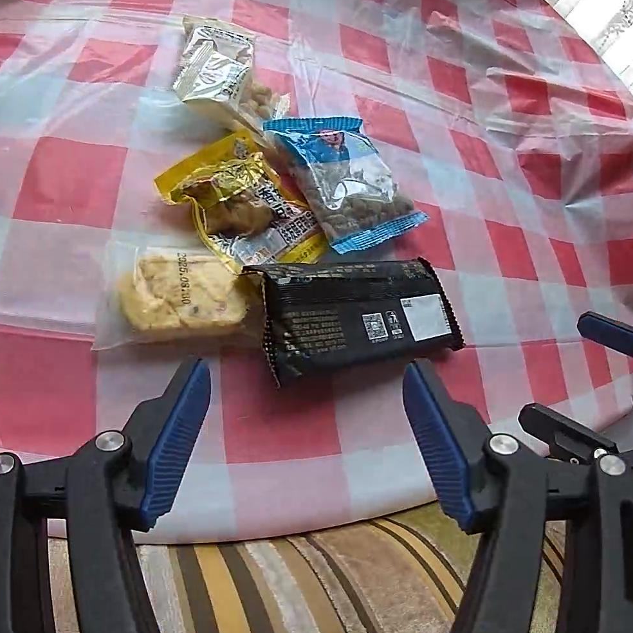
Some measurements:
### If a scanner bar swept this photo starting at its right side, which would it pass over sooner, the yellow packet near (248, 217) or the blue nut packet near (348, 188)? Return JSON.
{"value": "the blue nut packet"}

### Were the yellow packet near (248, 217) swapped with the blue nut packet near (348, 188), would the yellow packet near (248, 217) move toward the left side of the frame? Return JSON.
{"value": "no"}

